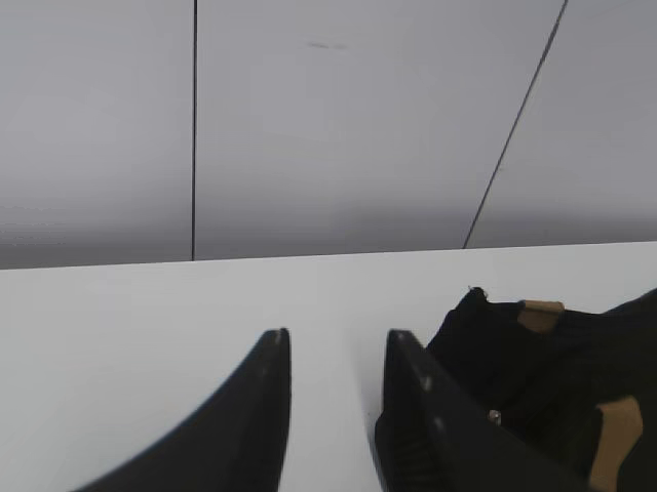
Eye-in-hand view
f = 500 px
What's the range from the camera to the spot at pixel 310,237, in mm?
715

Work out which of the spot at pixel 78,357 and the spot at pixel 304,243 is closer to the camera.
spot at pixel 78,357

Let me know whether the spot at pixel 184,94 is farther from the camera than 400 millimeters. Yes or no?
yes

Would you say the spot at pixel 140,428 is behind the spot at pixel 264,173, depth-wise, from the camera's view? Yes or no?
no

